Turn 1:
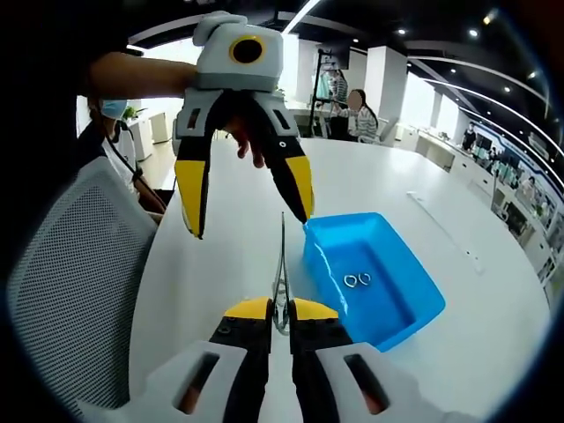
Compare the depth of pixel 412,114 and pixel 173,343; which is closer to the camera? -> Pixel 173,343.
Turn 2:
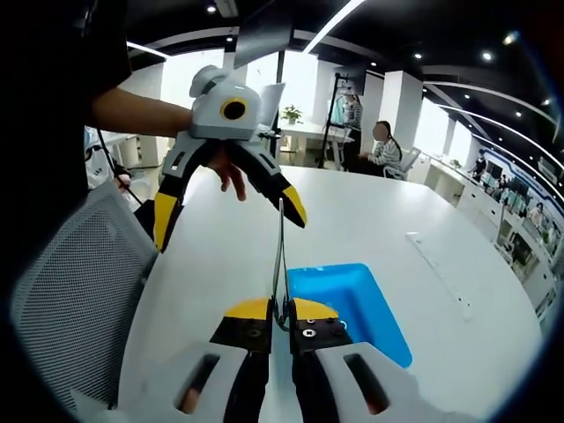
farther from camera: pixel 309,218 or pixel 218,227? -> Pixel 309,218.
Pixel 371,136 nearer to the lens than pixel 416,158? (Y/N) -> N.
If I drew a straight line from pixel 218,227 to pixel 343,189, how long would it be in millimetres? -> 440 mm.
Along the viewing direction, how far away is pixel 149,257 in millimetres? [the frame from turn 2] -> 265 mm.
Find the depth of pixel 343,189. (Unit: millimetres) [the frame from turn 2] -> 619 mm.
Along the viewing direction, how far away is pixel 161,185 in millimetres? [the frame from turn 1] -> 1773 mm.
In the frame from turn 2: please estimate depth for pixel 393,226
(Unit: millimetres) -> 444 mm.
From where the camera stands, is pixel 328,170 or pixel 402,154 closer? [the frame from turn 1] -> Pixel 328,170.
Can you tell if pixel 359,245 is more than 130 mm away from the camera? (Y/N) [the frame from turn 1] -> Y.
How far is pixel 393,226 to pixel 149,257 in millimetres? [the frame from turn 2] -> 570 mm.
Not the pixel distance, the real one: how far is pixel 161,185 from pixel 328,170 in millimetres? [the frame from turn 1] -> 1991 mm.
